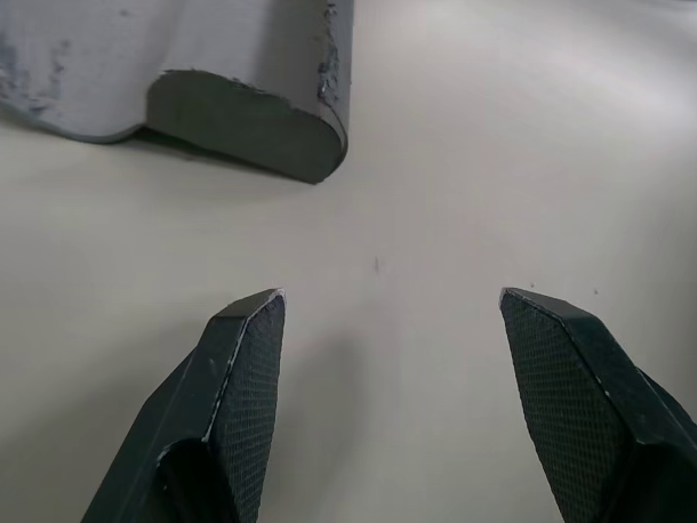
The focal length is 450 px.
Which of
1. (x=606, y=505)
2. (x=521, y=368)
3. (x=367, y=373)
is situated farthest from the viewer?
(x=367, y=373)

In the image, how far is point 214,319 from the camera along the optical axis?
7.9 cm

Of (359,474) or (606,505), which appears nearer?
(606,505)

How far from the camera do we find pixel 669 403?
0.200 ft

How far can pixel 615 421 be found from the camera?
60 millimetres

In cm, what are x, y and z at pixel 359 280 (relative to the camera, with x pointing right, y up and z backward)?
(0.4, -0.6, -15.2)

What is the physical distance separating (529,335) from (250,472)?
0.058 metres

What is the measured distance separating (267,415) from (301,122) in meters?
0.085

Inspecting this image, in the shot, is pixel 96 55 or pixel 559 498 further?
pixel 96 55

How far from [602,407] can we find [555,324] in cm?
1.7

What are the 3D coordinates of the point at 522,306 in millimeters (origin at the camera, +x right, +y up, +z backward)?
(36, -9, -93)

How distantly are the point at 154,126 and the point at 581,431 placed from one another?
0.135m

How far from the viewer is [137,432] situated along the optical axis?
61 millimetres

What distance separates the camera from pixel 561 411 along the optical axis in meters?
0.073

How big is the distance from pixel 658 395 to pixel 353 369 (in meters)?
0.084

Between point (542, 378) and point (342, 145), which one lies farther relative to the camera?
point (342, 145)

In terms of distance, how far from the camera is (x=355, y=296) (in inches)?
5.84

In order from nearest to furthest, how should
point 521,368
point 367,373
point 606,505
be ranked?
point 606,505 → point 521,368 → point 367,373

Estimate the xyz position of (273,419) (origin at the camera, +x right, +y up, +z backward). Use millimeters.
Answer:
(-15, -31, -88)

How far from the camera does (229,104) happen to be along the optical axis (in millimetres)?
127

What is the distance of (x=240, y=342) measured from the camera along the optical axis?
2.88 inches

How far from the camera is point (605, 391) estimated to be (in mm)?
63
